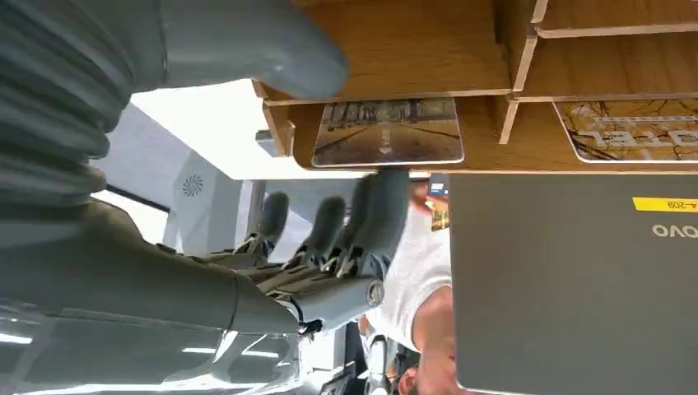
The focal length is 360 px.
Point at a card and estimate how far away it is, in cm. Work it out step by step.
Location: (388, 132)
Endpoints: (317, 135), (460, 129)
Size in pixels = sqrt((460 - 317)^2 + (135 - 129)^2) = 143 px
Actual size ≈ 5.6 cm
Distance from the camera = focal length * actual size / size in pixels = 360 * 5.6 / 143 = 14.1 cm
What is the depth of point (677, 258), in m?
0.251
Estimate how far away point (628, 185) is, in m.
0.287
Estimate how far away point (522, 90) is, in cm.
14.0
